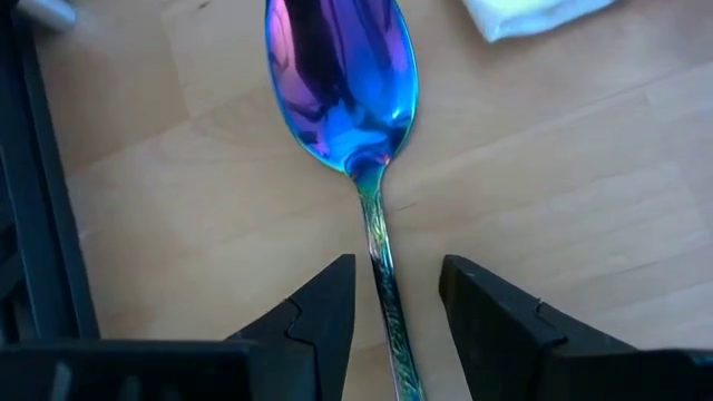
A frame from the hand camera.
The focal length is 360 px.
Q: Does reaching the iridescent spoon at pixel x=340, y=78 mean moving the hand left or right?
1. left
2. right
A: 1
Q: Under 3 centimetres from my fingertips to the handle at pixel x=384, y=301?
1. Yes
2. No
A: 1
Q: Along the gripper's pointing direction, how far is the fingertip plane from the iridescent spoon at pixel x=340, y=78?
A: 13 millimetres.
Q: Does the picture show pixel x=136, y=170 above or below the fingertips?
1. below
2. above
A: 2
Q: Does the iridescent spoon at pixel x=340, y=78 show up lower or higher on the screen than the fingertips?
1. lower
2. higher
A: 2
